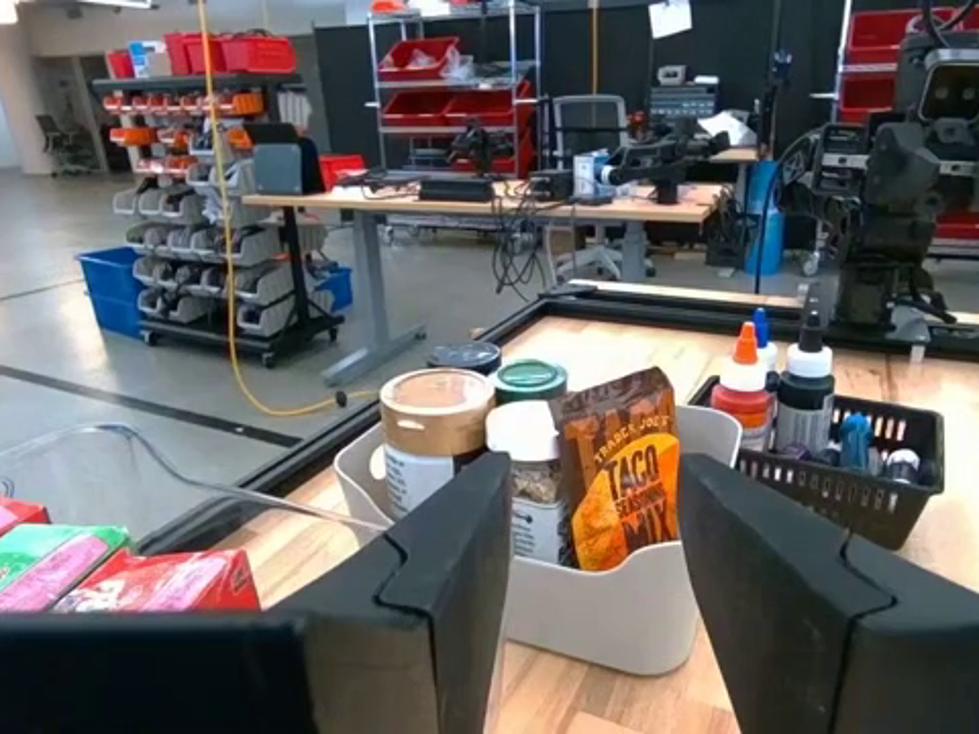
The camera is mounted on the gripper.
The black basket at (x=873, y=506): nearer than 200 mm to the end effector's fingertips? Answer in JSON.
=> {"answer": false}
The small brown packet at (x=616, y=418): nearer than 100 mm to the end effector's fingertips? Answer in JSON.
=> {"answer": false}
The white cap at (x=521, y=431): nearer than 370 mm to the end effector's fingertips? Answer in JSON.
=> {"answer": true}
